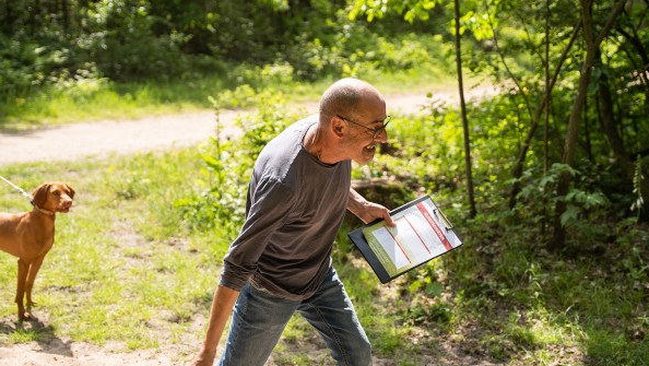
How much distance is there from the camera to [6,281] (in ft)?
19.9

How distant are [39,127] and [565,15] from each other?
297 inches

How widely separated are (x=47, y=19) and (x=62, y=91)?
238cm

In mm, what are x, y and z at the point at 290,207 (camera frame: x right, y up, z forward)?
(-131, -91, 2947)

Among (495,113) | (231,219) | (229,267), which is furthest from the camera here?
(495,113)

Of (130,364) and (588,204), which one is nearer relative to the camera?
(130,364)

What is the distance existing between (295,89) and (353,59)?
222cm

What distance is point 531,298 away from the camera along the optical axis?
6.12m

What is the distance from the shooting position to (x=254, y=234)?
2886mm

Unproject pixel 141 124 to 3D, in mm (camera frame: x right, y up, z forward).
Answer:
(-2790, 900, 11856)

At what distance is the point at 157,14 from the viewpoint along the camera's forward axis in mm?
15817

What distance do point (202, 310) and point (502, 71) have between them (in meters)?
3.90

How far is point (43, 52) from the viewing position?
1353 cm

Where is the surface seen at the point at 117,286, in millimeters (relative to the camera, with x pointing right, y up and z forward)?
(-1640, -822, 6171)

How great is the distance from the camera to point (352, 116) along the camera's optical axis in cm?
307

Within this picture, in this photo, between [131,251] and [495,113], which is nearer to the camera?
[131,251]

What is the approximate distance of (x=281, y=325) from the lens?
3286 mm

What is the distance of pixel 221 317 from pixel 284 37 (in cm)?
1493

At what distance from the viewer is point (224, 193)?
7728mm

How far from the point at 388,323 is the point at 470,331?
61cm

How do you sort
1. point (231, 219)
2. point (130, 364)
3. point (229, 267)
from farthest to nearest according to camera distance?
1. point (231, 219)
2. point (130, 364)
3. point (229, 267)

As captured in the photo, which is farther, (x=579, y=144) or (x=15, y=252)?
(x=579, y=144)

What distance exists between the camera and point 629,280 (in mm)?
6315
